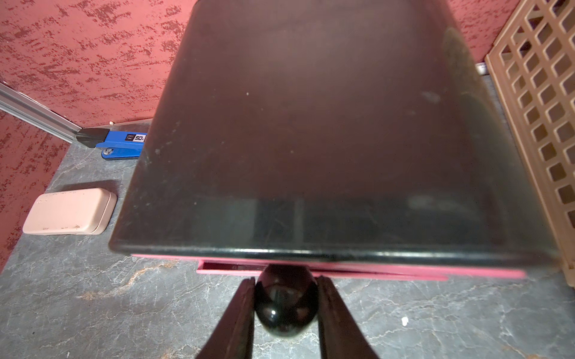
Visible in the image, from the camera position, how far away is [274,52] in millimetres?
115

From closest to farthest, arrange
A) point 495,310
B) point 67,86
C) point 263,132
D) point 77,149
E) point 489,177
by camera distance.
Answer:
1. point 489,177
2. point 263,132
3. point 495,310
4. point 67,86
5. point 77,149

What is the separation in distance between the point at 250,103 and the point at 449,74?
0.09 m

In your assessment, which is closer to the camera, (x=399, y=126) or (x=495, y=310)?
(x=399, y=126)

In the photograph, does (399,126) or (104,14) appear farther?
(104,14)

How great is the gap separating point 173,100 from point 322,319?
0.13m

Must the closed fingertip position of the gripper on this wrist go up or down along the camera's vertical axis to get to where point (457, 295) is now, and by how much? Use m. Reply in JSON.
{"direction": "down", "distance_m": 0.059}

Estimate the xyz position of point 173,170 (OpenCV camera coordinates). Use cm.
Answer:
(-5.5, -0.2, 10.1)

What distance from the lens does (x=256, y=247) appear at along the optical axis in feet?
0.25

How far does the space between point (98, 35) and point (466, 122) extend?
444 mm

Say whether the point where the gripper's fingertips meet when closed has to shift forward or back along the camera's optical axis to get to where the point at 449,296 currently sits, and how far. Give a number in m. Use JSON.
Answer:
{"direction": "forward", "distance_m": 0.101}

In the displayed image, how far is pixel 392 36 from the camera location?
3.84 inches

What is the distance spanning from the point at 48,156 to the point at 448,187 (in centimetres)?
74.7

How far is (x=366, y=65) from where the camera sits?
0.311ft

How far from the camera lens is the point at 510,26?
23.8 cm

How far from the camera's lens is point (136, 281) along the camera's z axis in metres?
0.29

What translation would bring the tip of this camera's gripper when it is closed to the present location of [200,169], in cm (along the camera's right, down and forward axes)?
(-4.0, -5.3, 0.1)

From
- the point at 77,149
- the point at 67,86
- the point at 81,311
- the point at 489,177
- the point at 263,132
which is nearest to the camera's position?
the point at 489,177

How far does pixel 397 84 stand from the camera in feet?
0.28

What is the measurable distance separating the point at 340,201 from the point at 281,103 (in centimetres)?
5.3

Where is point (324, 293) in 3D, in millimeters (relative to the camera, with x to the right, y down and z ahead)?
(17, 46, 83)

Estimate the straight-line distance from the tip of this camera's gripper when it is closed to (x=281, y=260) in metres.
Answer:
0.03

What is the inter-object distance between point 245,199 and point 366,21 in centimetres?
10.5

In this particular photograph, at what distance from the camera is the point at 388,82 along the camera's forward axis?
8.8cm

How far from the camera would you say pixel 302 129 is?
9.0 cm

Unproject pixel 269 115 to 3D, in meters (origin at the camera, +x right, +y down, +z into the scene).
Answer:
(-0.007, -0.027, 0.098)

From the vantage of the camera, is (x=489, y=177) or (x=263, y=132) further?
(x=263, y=132)
